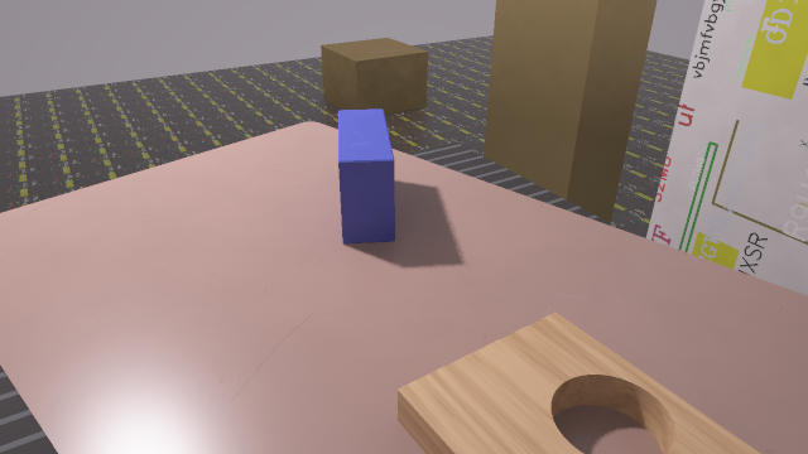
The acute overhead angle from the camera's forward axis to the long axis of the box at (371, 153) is 6°.
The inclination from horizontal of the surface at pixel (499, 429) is 0°.
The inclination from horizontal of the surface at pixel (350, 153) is 0°.
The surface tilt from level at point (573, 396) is 90°.
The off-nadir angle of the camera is 61°.
